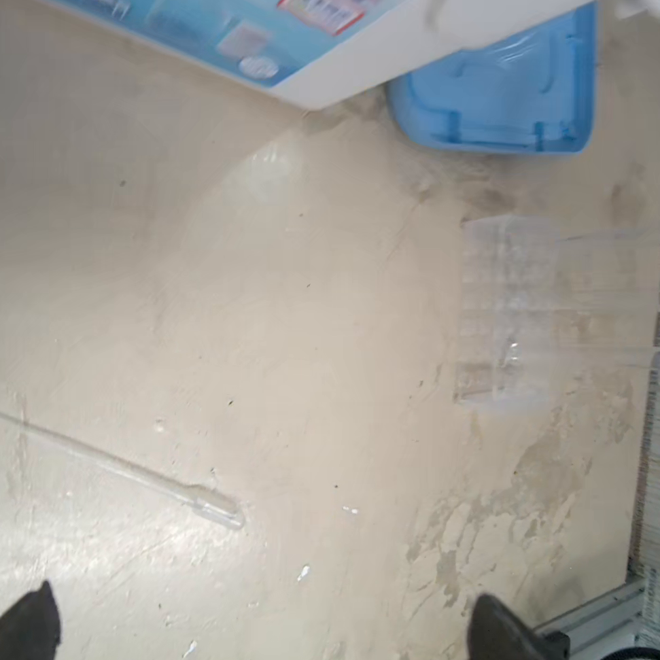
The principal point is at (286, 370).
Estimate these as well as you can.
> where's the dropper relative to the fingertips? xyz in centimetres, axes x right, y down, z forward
-7.2, -0.3, 13.2
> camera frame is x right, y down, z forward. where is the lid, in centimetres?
18.8, -19.8, 35.3
